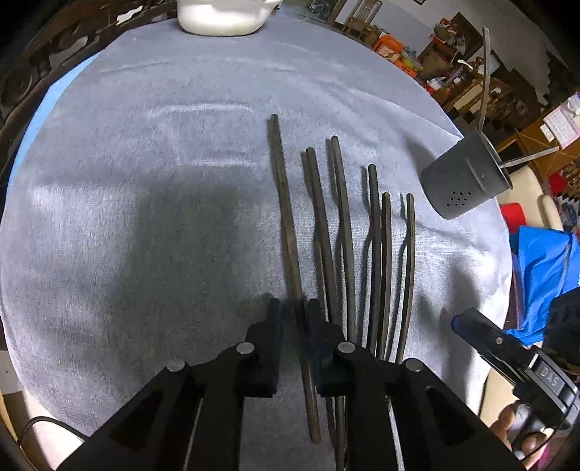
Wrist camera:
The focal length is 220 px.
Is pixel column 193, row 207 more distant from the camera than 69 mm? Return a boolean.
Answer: True
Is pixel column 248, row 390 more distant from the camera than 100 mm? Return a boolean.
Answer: False
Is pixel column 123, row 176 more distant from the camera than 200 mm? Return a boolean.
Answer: False
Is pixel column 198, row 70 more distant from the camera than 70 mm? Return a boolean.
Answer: True
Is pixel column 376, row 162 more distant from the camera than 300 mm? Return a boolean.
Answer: False
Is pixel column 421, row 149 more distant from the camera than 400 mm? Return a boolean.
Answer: False
